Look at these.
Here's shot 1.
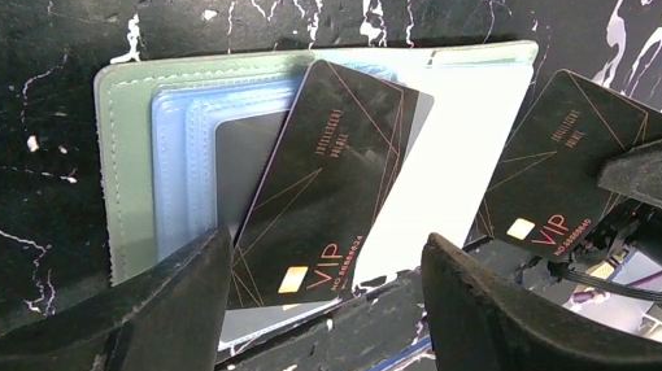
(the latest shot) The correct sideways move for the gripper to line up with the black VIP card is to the right.
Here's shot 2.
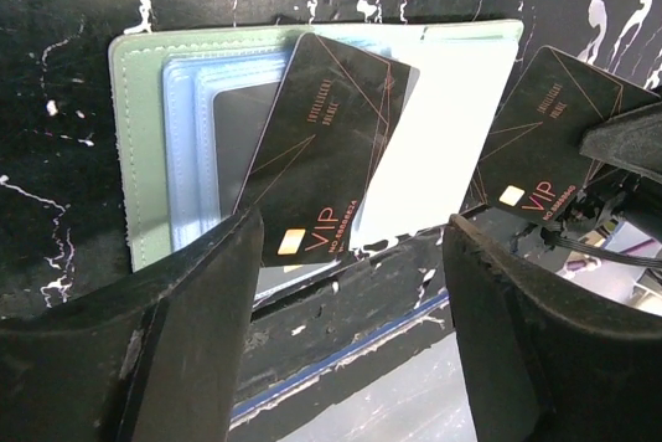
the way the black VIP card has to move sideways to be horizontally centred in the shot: left.
